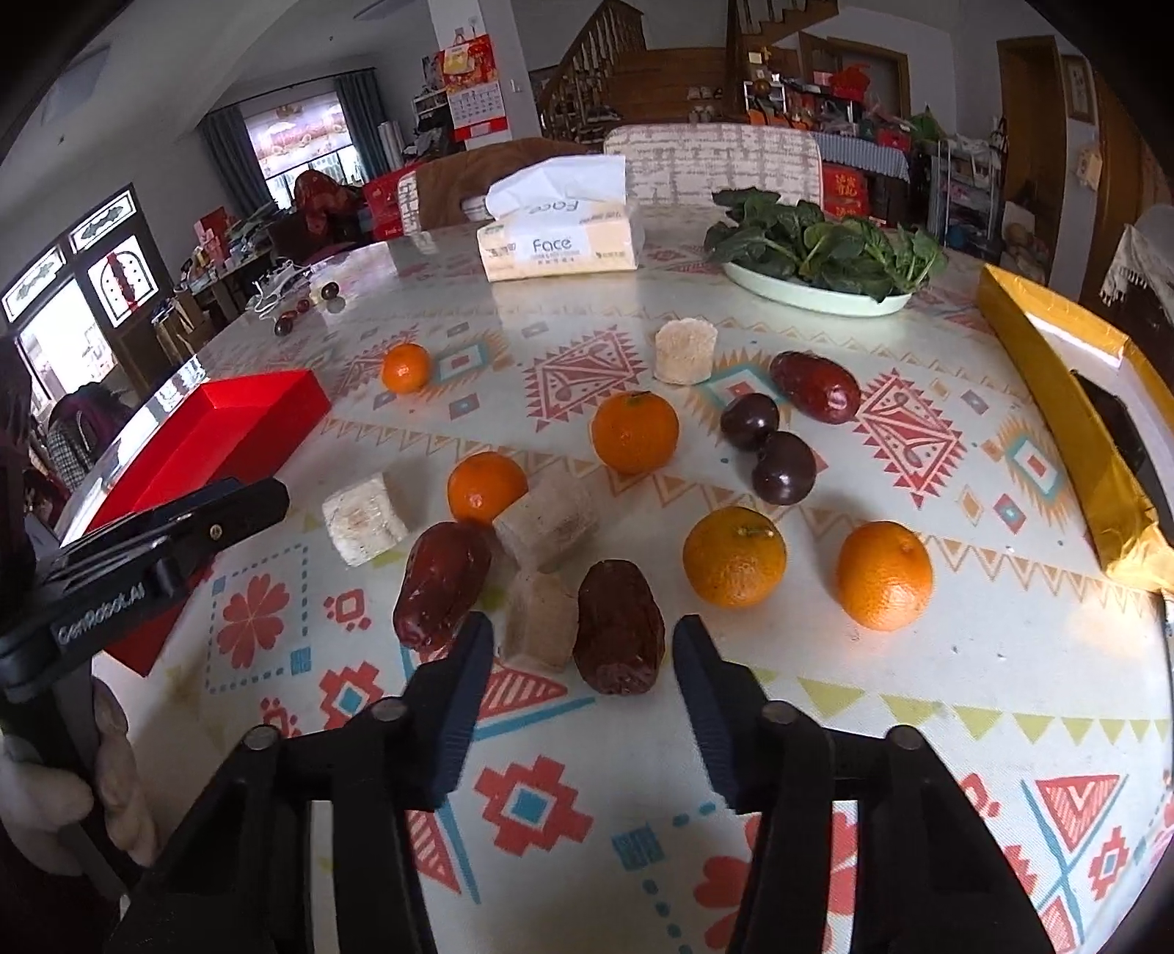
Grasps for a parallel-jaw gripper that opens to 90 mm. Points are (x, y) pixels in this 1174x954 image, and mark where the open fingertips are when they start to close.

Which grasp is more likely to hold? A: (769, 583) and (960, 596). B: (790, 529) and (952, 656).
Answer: B

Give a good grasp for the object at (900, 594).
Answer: [[809, 546], [931, 644]]

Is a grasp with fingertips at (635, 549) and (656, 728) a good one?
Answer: Yes

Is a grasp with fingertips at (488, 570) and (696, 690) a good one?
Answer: No

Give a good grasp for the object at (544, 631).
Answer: [[489, 720], [659, 539]]

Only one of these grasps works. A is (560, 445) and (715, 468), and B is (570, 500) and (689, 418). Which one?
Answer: A

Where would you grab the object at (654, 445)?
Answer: [[584, 418], [702, 487]]

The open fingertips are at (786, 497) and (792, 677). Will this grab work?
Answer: No

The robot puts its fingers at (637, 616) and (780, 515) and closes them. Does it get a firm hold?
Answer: No

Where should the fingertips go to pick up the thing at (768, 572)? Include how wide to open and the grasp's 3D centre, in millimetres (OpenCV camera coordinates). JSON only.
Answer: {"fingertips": [[674, 520], [790, 643]], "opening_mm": 62, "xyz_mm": [50, 24, 145]}

